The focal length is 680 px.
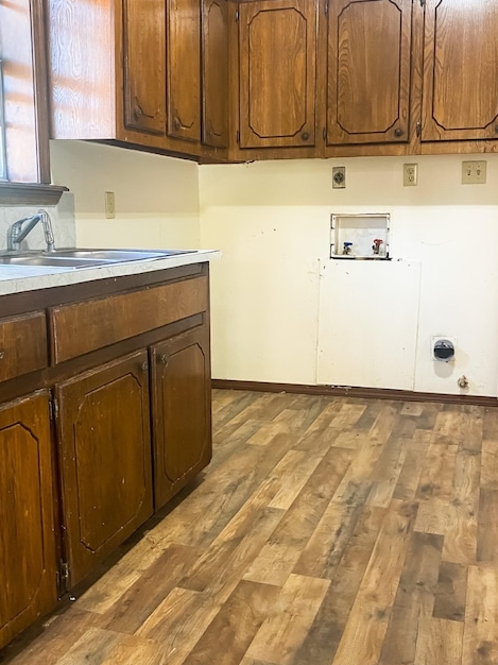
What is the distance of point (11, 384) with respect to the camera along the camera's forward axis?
147 cm

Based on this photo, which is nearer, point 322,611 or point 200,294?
point 322,611

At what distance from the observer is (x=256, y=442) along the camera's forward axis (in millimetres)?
3071

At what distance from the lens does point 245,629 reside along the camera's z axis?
169 cm

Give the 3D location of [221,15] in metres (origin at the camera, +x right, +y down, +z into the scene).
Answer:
(-0.13, -1.52, 3.25)

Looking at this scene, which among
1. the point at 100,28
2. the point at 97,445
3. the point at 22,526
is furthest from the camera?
the point at 100,28

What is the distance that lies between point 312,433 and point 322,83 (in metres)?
1.69

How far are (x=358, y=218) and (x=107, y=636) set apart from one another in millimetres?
2633

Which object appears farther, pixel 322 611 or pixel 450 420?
pixel 450 420

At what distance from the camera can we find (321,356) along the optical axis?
12.6 feet

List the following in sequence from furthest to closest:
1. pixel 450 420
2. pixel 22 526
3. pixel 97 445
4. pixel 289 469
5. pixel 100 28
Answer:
pixel 450 420, pixel 289 469, pixel 100 28, pixel 97 445, pixel 22 526

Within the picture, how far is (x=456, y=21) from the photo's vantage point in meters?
3.11

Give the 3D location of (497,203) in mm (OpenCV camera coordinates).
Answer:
(1262, -655, 3461)

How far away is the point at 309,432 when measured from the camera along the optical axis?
320cm

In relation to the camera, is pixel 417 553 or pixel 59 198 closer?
pixel 417 553

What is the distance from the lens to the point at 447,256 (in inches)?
141

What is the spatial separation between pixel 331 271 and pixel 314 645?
2.41m

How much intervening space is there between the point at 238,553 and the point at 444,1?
260cm

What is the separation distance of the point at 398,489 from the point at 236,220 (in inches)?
75.1

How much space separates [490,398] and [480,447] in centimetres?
67

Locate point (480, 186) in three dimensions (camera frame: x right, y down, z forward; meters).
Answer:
(1.18, -0.74, 3.47)

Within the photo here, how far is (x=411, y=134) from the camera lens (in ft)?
10.6

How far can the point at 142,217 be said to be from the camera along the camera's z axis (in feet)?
10.4
